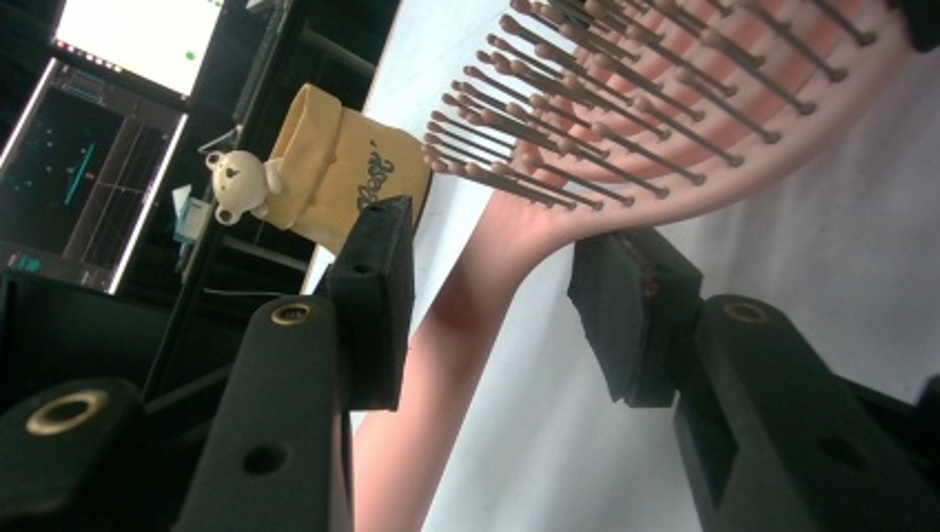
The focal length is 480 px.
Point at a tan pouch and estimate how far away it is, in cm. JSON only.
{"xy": [351, 165], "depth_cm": 24.4}
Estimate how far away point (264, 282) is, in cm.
161.6
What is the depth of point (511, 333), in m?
0.171
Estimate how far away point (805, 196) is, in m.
0.103
